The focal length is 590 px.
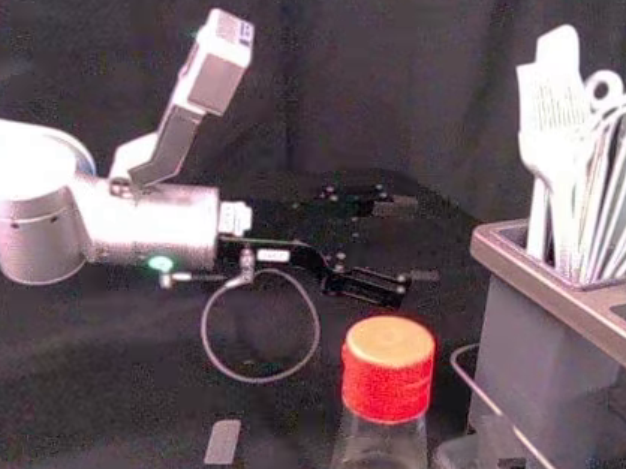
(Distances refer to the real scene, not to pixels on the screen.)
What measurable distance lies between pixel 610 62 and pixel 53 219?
2.516ft

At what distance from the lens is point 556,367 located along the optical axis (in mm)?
274

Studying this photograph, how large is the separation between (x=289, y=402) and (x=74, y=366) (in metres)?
0.170

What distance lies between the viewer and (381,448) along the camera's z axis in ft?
0.634

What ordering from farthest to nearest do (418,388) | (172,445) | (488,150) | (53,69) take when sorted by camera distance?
(488,150) > (53,69) > (172,445) > (418,388)

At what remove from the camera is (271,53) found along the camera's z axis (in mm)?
805

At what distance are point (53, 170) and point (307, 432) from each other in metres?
0.234

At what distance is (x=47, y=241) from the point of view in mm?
370

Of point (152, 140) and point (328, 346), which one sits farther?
point (328, 346)

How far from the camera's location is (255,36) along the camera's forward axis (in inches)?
30.88

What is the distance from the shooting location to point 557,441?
295 mm

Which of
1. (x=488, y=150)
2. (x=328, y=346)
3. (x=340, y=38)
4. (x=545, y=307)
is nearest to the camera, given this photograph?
(x=545, y=307)

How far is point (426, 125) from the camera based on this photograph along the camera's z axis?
0.891 meters

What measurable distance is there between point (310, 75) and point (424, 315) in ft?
1.441

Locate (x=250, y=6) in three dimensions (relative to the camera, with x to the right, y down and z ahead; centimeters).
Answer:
(-8.2, -30.0, 76.8)

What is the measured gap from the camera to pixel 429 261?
0.639 metres

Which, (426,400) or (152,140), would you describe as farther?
(152,140)

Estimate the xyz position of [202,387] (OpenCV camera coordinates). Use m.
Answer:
(-0.080, 0.111, 0.432)

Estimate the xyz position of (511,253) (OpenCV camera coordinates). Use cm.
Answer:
(9.5, 0.9, 28.0)

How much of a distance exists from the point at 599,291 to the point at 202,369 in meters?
0.298

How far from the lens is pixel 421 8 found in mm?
811

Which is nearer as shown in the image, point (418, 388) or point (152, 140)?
point (418, 388)

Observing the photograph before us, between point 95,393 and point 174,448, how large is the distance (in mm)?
84
